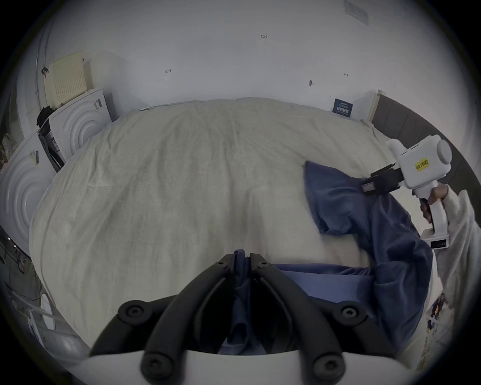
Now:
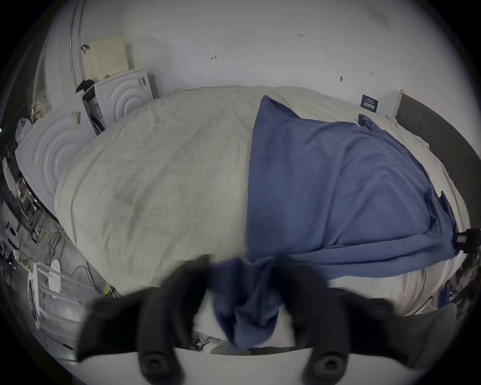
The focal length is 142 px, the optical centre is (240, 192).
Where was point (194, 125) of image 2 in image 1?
[114, 193]
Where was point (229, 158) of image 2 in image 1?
[133, 264]
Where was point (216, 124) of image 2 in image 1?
[132, 193]
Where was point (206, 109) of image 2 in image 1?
[135, 156]
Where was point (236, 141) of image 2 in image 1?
[142, 233]
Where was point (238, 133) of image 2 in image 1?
[148, 215]
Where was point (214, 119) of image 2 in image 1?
[134, 181]
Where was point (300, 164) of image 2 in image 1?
hidden
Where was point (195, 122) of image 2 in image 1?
[117, 185]
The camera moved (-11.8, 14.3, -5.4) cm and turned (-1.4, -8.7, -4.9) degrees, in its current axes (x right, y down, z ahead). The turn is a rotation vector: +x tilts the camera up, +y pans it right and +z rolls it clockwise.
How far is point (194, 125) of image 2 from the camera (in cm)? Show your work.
Match in image 1: (114, 193)
Lens distortion: too large to triangulate
Depth ≈ 32.3 cm
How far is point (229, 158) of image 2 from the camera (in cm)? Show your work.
Match in image 1: (133, 264)
Lens distortion: too large to triangulate
Depth ≈ 22.7 cm
